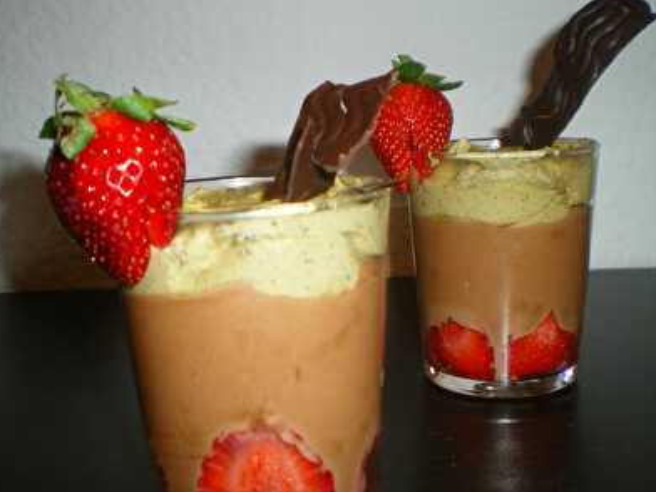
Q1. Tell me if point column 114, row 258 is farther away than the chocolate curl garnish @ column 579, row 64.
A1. No.

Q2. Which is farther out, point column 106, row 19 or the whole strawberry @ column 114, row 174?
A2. Point column 106, row 19.

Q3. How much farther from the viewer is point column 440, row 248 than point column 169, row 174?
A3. 12.1 cm.

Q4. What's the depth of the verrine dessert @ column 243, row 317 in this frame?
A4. 28.2 cm.

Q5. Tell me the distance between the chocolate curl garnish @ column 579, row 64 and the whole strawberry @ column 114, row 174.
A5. 19.5 cm.

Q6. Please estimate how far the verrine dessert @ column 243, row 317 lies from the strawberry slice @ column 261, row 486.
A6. 4.2 cm.

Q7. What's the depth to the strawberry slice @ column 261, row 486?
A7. 29.1 cm.

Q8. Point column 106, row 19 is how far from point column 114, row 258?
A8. 30.2 cm.

